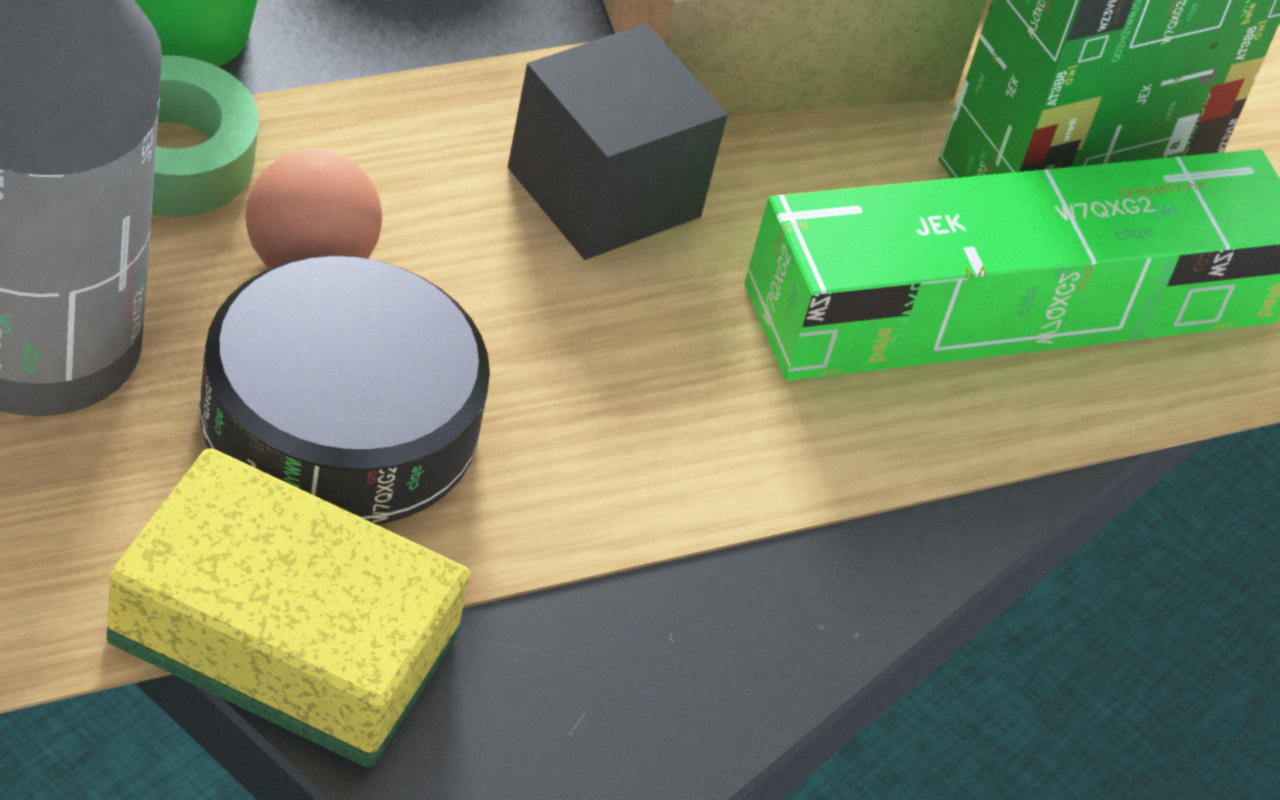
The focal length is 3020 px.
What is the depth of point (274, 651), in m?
0.825
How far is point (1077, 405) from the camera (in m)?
0.982
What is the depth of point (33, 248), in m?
0.852
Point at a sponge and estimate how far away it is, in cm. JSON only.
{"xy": [286, 606], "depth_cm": 83.4}
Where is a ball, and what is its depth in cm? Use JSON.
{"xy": [313, 209], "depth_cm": 92.9}
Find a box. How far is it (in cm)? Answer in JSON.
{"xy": [1016, 262], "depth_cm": 96.0}
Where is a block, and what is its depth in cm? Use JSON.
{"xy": [615, 140], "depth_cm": 95.8}
